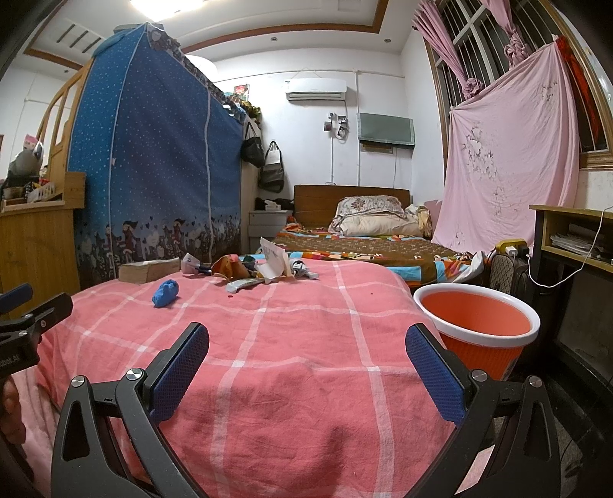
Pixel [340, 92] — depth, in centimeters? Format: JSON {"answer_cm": 245.7}
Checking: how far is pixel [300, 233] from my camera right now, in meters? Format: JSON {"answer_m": 2.310}
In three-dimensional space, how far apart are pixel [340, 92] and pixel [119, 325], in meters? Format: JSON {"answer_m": 3.188}
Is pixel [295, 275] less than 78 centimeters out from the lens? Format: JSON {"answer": true}
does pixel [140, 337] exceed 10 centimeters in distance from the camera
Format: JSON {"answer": true}
